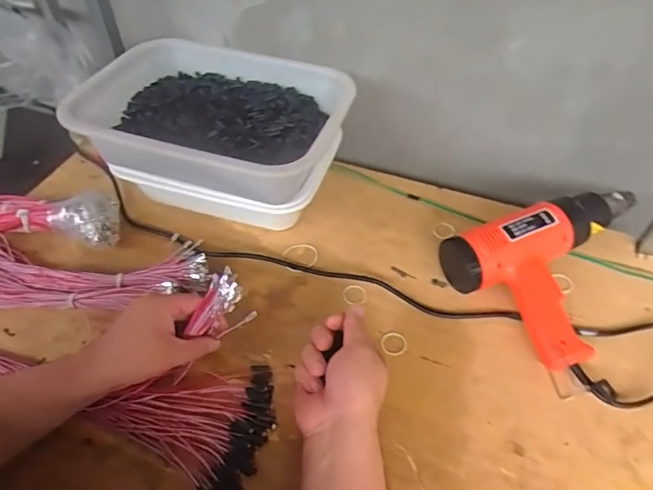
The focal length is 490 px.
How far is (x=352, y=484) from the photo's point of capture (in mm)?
392

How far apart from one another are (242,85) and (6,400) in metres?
0.47

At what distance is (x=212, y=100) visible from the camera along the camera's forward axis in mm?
673

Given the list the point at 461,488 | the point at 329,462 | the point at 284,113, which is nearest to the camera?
the point at 329,462

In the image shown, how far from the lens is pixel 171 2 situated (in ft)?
2.61

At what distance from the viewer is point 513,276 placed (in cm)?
57.3

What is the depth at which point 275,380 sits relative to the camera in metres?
0.54

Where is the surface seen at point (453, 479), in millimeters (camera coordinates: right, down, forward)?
(121, 224, 470)

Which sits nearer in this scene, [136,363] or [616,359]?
[136,363]

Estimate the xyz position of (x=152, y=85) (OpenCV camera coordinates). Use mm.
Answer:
(-252, -231, 711)

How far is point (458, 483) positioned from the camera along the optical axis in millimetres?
468

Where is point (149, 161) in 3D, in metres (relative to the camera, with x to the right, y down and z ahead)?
(-0.210, -0.099, 0.583)

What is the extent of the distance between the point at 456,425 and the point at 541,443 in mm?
83

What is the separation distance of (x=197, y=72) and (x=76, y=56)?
24.7 centimetres

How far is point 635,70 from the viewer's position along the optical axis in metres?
0.59

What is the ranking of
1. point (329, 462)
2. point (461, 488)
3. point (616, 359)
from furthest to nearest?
point (616, 359) → point (461, 488) → point (329, 462)

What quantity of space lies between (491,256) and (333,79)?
0.31 m

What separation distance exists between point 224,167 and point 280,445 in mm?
295

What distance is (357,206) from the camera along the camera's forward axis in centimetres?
69.8

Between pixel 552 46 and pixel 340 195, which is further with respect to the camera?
pixel 340 195

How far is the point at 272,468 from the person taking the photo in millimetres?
475

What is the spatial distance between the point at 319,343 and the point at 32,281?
376 mm

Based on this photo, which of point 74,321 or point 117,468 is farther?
point 74,321
